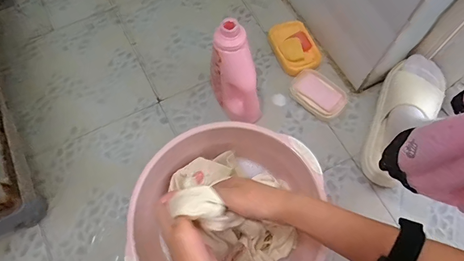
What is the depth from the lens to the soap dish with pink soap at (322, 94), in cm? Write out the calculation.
Edges: (294, 77), (341, 112)
Actual size across the view ≈ 12.7 cm
Size in pixels = √((341 − 294)² + (112 − 77)²) = 59 px
Focal length ≈ 340 px
Distance from the camera = focal length × actual size ÷ size in pixels = 340 × 12.7 ÷ 59 = 73.2 cm
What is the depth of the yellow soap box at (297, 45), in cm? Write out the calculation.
Edges: (287, 21), (314, 69)
Actual size across the view ≈ 12.7 cm
Size in pixels = √((314 − 287)² + (69 − 21)²) = 55 px
Distance from the camera = focal length × actual size ÷ size in pixels = 340 × 12.7 ÷ 55 = 78.5 cm
